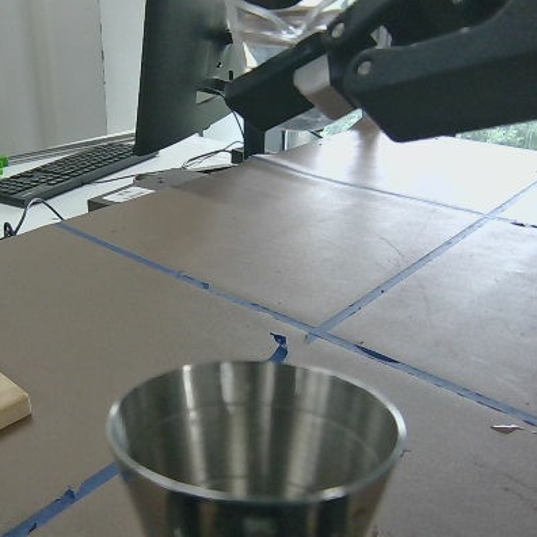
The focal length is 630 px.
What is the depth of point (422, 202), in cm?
87.2
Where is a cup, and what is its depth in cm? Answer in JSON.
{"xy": [256, 465], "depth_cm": 16.8}
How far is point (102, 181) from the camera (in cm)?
132.2
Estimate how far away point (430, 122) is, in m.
0.16
